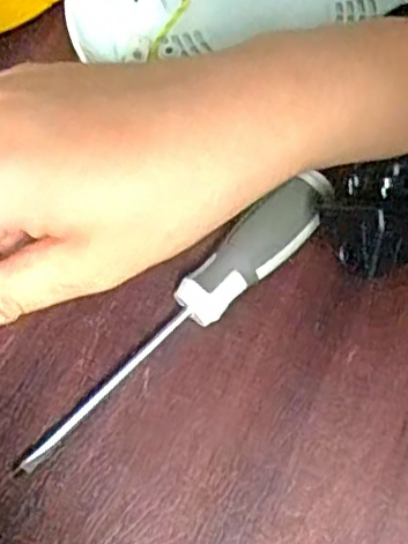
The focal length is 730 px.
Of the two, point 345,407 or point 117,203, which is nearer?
point 117,203

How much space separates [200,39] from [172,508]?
240mm

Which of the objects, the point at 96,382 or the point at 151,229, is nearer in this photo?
the point at 151,229

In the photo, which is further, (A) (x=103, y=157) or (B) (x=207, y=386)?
(B) (x=207, y=386)

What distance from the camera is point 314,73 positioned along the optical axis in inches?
8.97

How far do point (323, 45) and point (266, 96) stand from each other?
3.0cm

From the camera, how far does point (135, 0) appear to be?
1.316 feet

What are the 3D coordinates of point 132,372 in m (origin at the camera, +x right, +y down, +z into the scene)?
(-0.032, 0.045, 0.331)

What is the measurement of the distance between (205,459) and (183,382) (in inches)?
1.36

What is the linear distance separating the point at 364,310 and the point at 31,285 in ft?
0.52

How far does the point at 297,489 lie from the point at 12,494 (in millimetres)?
119

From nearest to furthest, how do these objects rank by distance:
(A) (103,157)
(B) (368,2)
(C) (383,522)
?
1. (A) (103,157)
2. (C) (383,522)
3. (B) (368,2)

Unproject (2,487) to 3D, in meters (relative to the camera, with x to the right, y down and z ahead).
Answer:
(-0.084, 0.091, 0.315)

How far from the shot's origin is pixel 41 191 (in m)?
0.20

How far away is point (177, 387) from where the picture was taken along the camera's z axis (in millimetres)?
329

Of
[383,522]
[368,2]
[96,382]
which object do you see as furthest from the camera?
[368,2]

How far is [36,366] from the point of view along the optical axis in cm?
33.6

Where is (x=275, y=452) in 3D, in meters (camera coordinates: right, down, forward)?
(0.031, 0.076, 0.314)

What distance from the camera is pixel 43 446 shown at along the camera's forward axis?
321mm

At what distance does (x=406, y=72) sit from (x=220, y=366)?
0.507 ft

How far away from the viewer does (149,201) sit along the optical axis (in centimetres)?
21.2

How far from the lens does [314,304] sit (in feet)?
1.08

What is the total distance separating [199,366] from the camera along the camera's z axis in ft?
1.09
